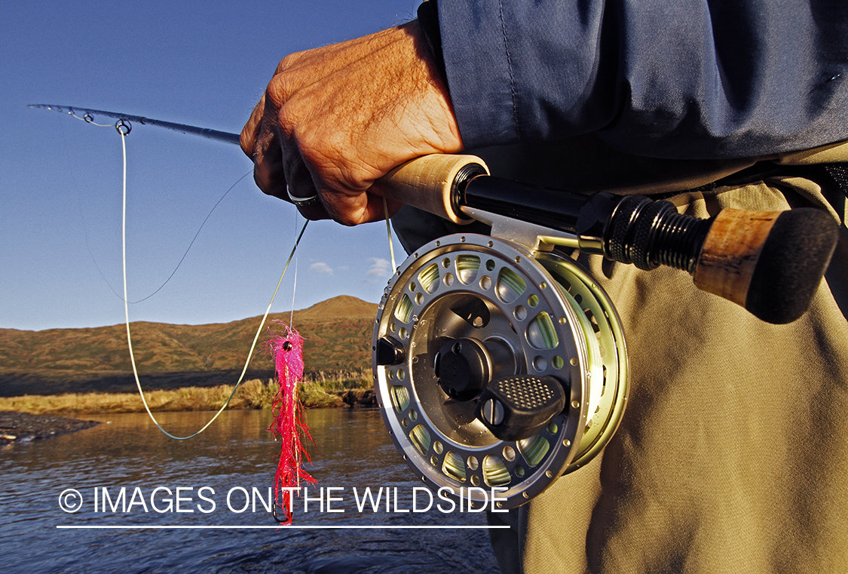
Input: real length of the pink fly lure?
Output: Around 10.5 cm
